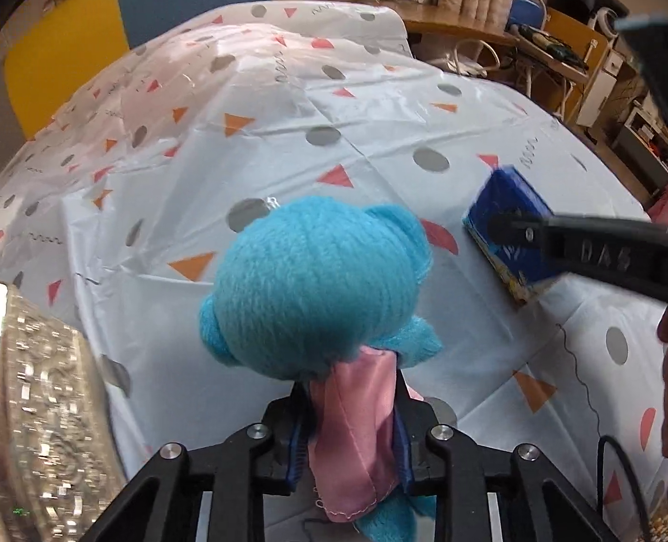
How far is the spot at pixel [170, 298] from me, looking through this camera? Roughly is fine. Approx. 0.17m
Tell me the distance from the viewpoint to the spot at pixel [303, 523]. Roughly is fine. Approx. 0.10m
Is a turquoise plush toy visible? (yes/no) Yes
Locate a pink cloth with one point. [350, 442]
